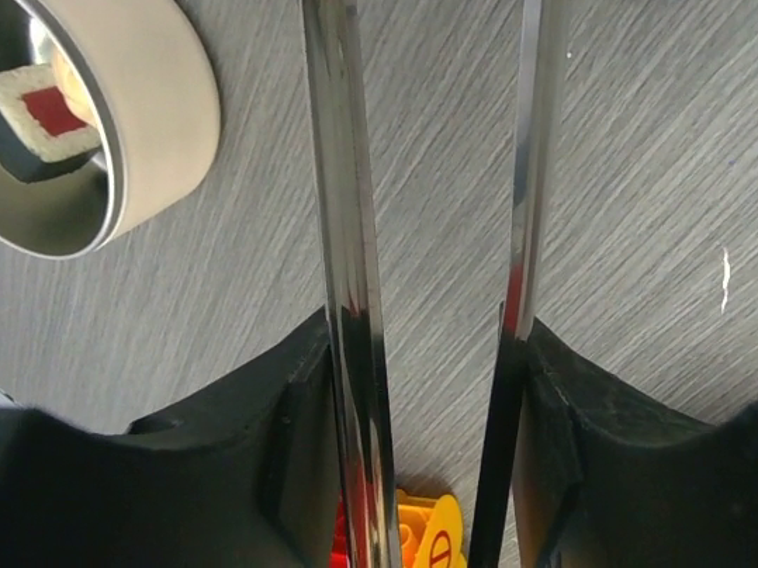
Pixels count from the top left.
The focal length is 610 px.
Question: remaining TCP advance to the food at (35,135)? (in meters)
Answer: Roughly 0.110 meters ahead of the tips.

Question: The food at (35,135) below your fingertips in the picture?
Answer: No.

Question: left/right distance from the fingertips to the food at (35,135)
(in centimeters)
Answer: Maybe 16.3 centimeters left.

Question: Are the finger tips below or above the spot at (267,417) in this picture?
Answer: The finger tips appear above the spot at (267,417) in the picture.

